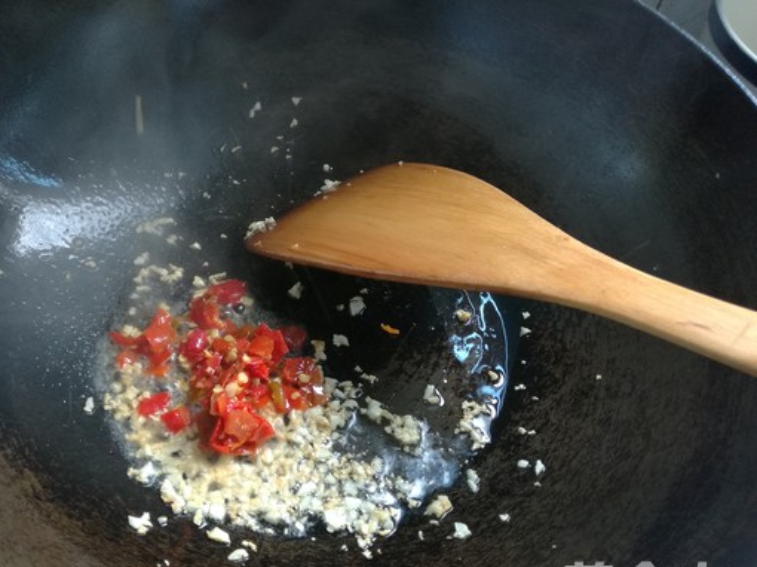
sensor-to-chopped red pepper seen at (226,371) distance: 41.2cm
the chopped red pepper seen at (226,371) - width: 7.5cm
